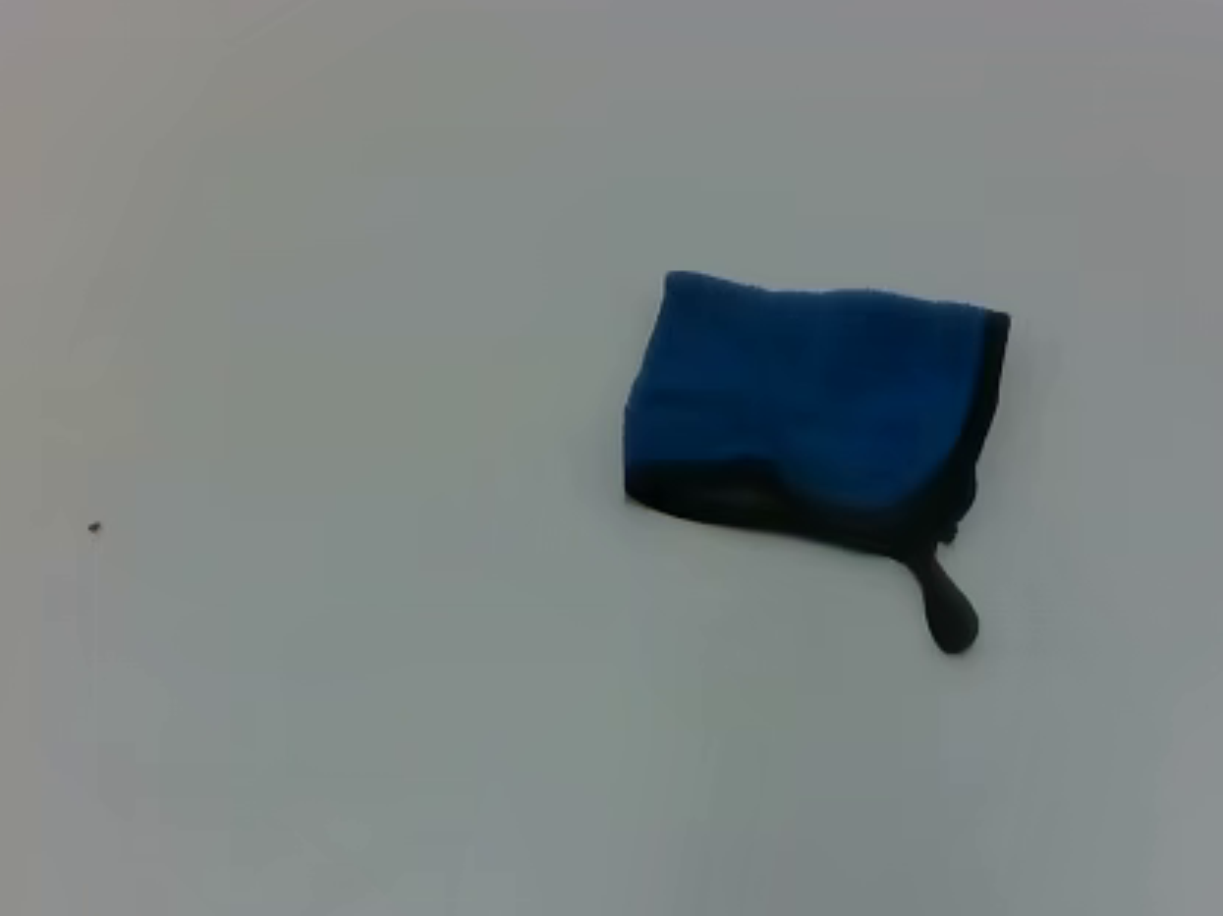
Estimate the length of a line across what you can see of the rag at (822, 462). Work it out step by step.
Actual size: about 11.5 cm
Endpoints: (621, 441), (973, 478)
Size in pixels = sqrt((973 - 621)^2 + (478 - 441)^2) = 354 px
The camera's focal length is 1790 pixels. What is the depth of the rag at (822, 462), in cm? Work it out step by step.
Distance from the camera = focal length * actual size / size in pixels = 1790 * 11.5 / 354 = 58.1 cm
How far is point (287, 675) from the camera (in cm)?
56.0
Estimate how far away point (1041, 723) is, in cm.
55.2
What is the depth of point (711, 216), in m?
0.667
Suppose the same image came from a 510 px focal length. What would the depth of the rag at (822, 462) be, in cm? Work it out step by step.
Distance from the camera = focal length * actual size / size in pixels = 510 * 11.5 / 354 = 16.6 cm
